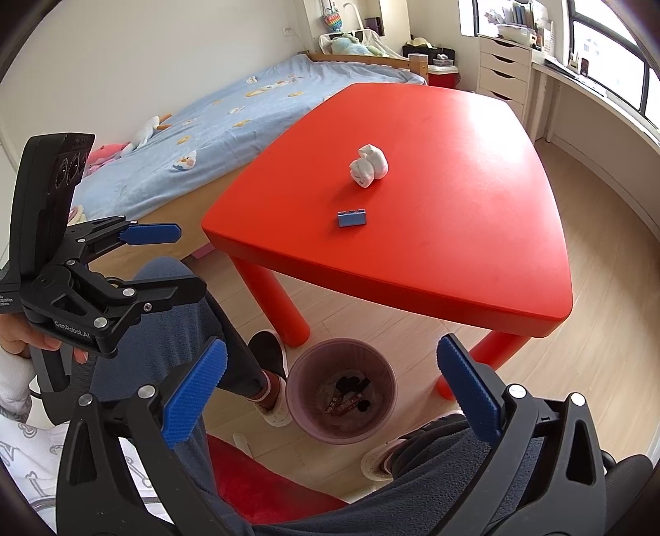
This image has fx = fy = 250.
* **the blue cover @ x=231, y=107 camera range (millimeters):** 1016
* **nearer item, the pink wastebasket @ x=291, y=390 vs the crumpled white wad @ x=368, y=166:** crumpled white wad
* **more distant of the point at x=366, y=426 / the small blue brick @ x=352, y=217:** point at x=366, y=426
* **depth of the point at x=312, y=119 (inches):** 20
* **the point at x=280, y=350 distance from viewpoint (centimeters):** 67
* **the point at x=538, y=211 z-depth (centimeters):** 26
